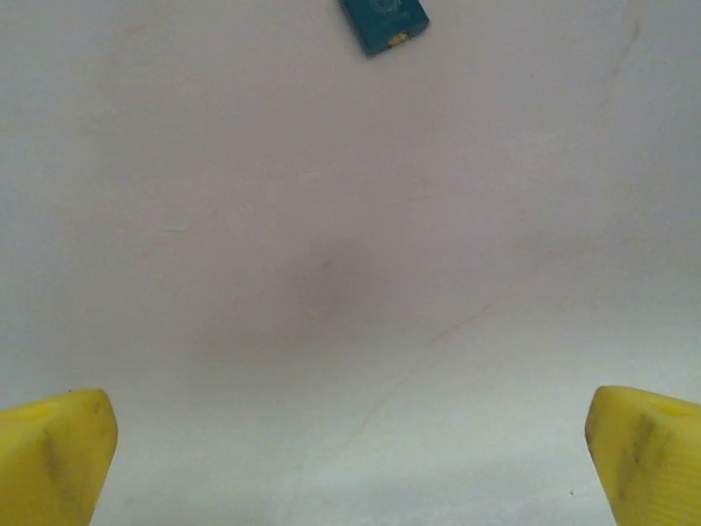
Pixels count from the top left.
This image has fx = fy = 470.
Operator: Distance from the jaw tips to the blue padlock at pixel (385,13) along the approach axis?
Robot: ~11.0 cm.
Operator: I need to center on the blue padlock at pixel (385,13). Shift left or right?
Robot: Right.
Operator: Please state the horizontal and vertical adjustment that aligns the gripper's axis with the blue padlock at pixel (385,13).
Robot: Right: 1.2 cm, up: 7.2 cm.
